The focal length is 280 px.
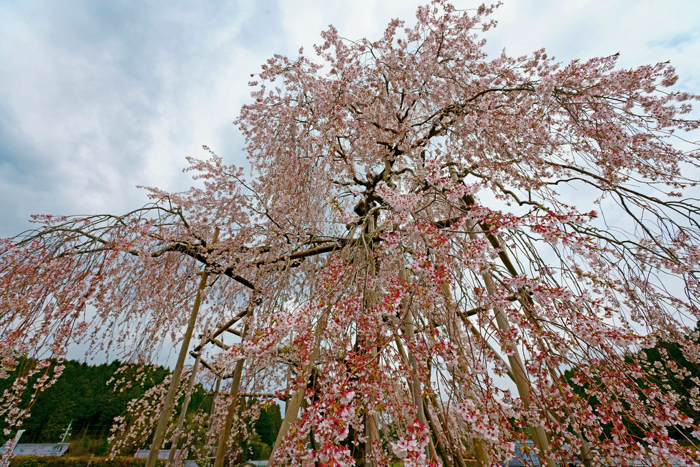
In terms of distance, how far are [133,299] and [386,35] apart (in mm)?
5027

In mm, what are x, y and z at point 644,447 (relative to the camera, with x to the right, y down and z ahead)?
(1460, 1060, 1369)

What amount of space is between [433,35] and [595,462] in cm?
453

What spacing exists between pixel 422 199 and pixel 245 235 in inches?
96.7

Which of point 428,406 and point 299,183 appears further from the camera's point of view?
point 299,183

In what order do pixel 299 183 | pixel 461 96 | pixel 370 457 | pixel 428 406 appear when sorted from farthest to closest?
pixel 299 183
pixel 461 96
pixel 428 406
pixel 370 457

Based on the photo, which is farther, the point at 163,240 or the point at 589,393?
the point at 163,240

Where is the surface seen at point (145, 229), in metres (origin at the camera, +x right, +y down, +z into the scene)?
(-2.32, -0.04, 3.13)

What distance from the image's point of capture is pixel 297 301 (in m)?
2.56

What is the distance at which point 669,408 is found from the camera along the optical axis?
54.9 inches

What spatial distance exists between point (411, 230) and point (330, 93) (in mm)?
2294

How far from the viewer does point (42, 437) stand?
50.3 feet

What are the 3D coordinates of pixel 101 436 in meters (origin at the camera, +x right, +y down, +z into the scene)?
(-13.76, 11.23, 15.29)

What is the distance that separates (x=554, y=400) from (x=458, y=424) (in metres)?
2.40

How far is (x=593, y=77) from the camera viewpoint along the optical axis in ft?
7.05

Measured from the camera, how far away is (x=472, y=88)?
2930mm

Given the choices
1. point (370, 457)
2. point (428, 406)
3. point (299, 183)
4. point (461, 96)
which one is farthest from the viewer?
point (299, 183)

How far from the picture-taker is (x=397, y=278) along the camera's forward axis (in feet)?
8.93

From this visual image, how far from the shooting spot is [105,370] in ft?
57.6

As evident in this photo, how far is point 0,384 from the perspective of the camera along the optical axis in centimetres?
1428

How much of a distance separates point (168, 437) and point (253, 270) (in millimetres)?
13143

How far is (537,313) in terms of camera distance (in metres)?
1.69

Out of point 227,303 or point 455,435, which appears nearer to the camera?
point 455,435
